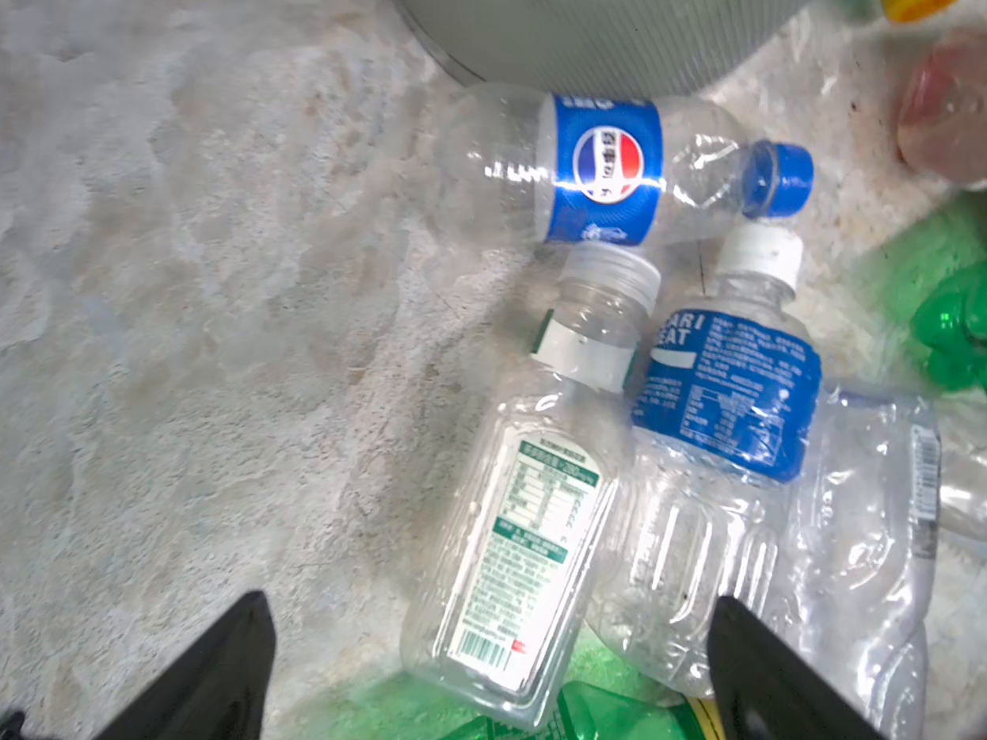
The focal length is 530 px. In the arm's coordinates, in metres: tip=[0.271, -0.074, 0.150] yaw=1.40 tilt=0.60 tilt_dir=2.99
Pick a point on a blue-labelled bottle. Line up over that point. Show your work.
Blue-labelled bottle: at (550, 167)
Where the gripper would land: (486, 506)
Offset right in the picture ≈ 0.025 m
Offset up in the picture ≈ 0.115 m
Picture right, in the arm's axes = (cos(yaw), sin(yaw)) = (cos(1.40), sin(1.40)) = (0.170, 0.985)
Picture up, in the arm's axes = (-sin(yaw), cos(yaw)) = (-0.985, 0.170)
Move = offset right * picture right + offset up * picture up = 0.025 * (0.170, 0.985) + 0.115 * (-0.985, 0.170) = (-0.109, 0.044) m
Goal = tip + move = (0.271, -0.074) + (-0.109, 0.044) = (0.162, -0.030) m
Distance to move = sqrt((-0.109)^2 + 0.044^2) = 0.118 m
Lined up before moving (within 0.02 m)? 0.118 >= 0.02, so no
